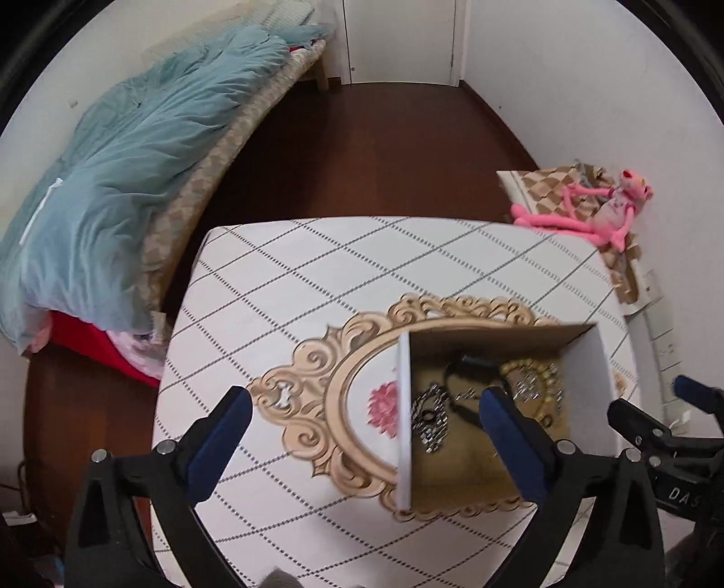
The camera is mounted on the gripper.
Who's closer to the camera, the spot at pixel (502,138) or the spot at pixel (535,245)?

The spot at pixel (535,245).

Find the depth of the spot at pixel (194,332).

10.6 inches.

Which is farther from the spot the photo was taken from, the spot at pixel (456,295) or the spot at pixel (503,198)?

The spot at pixel (503,198).

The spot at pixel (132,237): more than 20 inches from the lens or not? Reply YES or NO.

NO.

